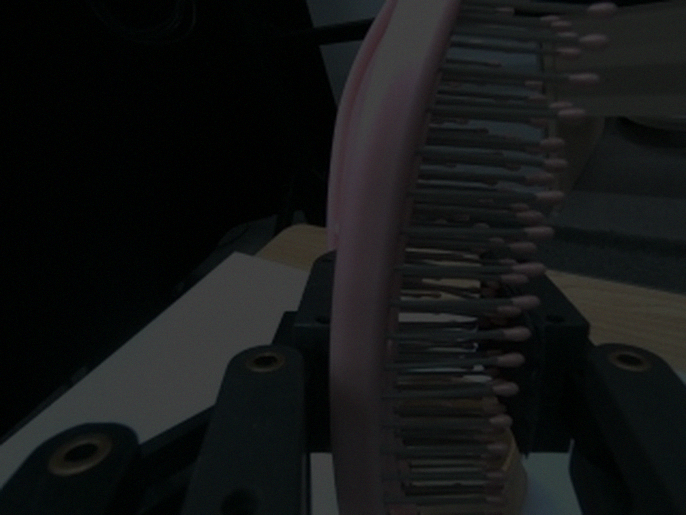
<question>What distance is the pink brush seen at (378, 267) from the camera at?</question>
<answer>69 mm, roughly.</answer>
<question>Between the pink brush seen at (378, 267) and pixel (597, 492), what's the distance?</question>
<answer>Roughly 48 mm in a straight line.</answer>
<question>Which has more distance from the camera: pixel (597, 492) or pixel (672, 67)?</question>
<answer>My answer is pixel (672, 67).</answer>
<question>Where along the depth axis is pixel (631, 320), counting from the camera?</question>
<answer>Looks like 358 mm.</answer>
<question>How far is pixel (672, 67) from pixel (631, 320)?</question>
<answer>Approximately 1026 mm.</answer>
